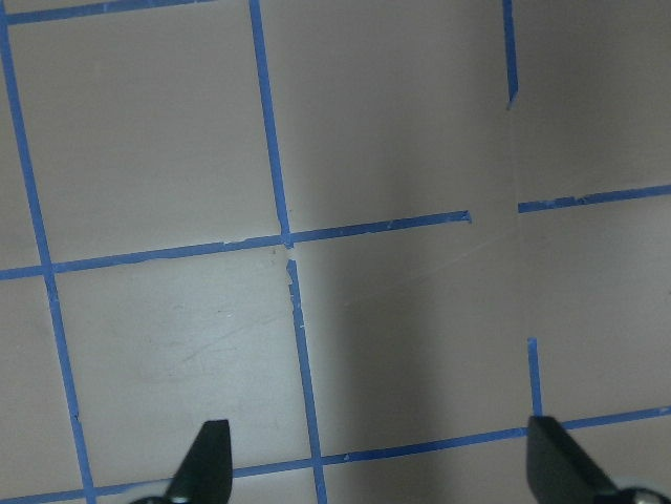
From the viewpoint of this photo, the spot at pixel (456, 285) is 49.9 cm away.
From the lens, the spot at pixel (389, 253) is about 49.2 cm away.
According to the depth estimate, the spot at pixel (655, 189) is 49.7 cm from the camera.
